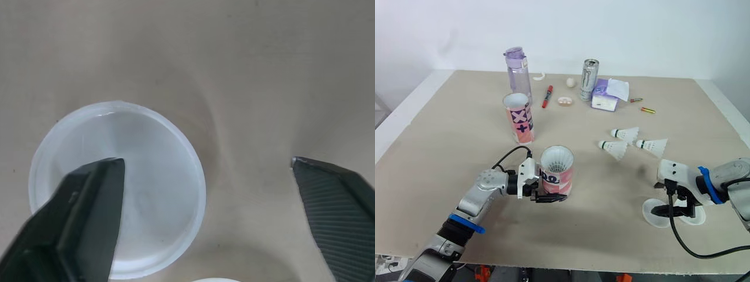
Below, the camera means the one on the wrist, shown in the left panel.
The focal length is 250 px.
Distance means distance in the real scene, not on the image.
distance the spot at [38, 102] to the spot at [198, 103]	6.7 cm
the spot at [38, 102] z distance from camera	10.4 cm
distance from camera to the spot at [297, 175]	10.0 cm
